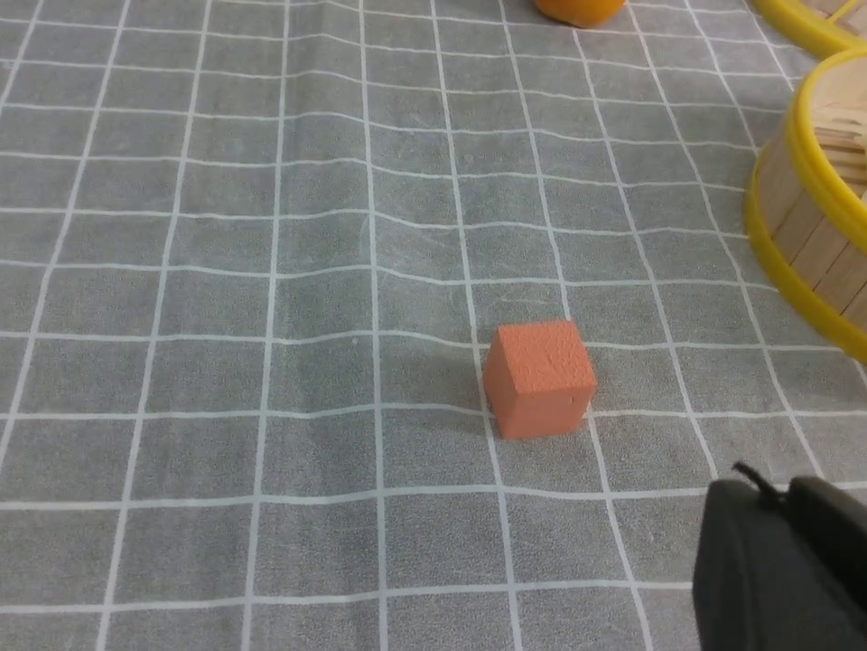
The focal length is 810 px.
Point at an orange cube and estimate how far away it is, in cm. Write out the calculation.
Pixel: (540, 382)
Edge pixels: (534, 323), (544, 435)
Size in pixels = √((544 − 534)² + (435 − 323)²) = 112 px
Physical size ≈ 4.8 cm
Distance = focal length × physical size ÷ size in pixels = 810 × 4.8 ÷ 112 = 34.7 cm
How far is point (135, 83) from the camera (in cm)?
46.2
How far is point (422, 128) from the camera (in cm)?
47.0
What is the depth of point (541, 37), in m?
0.545
